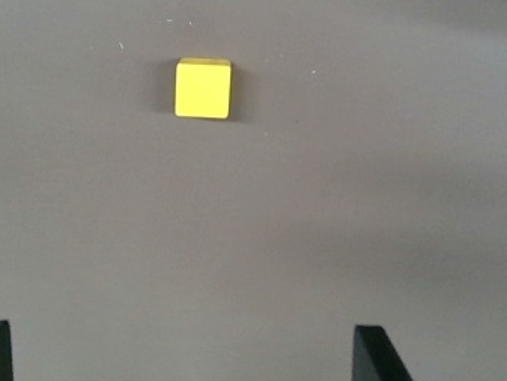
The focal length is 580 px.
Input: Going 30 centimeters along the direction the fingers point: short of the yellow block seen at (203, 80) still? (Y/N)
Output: Y
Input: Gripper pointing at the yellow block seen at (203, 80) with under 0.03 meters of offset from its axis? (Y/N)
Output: N
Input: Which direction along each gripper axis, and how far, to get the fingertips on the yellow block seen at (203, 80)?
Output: left by 0.6 centimeters; up by 5.9 centimeters; forward by 38.1 centimeters
